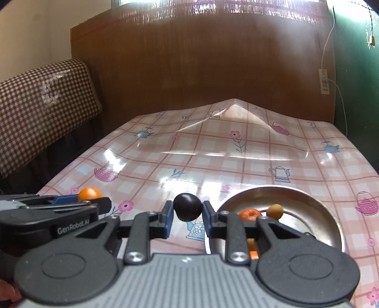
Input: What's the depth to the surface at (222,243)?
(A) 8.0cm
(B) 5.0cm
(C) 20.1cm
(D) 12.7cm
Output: C
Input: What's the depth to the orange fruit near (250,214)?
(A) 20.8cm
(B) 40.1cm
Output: A
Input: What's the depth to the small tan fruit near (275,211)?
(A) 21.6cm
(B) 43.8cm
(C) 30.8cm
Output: A
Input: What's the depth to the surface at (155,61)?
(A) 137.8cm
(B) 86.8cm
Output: B
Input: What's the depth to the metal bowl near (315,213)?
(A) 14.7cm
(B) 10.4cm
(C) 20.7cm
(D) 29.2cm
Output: C
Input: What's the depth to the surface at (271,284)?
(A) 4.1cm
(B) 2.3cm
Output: A
